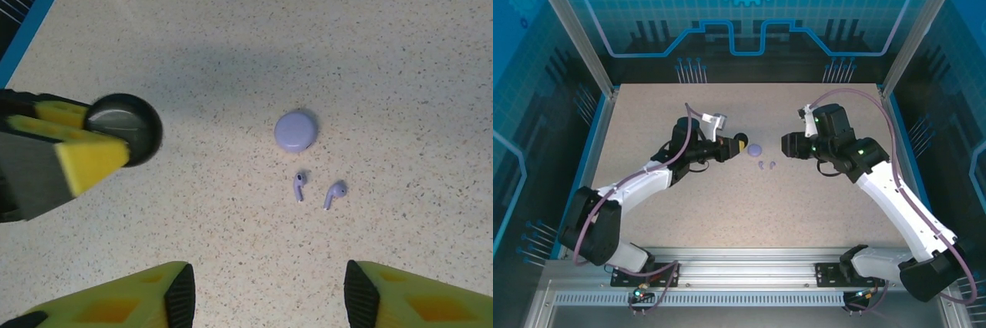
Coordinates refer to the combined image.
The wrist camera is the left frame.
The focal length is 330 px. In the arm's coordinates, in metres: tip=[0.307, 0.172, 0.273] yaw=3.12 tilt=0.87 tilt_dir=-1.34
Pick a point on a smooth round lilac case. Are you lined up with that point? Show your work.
Smooth round lilac case: at (295, 130)
Spot straight below the gripper: (345, 282)
Gap right in the image ~ -0.039 m
Gap up in the image ~ 0.162 m
Image right, in the arm's axes = (cos(yaw), sin(yaw)) = (cos(3.12), sin(3.12)) = (-1.000, 0.022)
Image up, in the arm's axes = (-sin(yaw), cos(yaw)) = (-0.022, -1.000)
Move = gap right * image right + gap up * image up = -0.039 * (-1.000, 0.022) + 0.162 * (-0.022, -1.000) = (0.035, -0.163) m
New position = tip + move = (0.307, 0.172) + (0.035, -0.163) = (0.342, 0.009) m
Length of the move = sqrt(0.035**2 + (-0.163)**2) = 0.167 m
Lined up (within 0.02 m)? 0.167 >= 0.02, so no
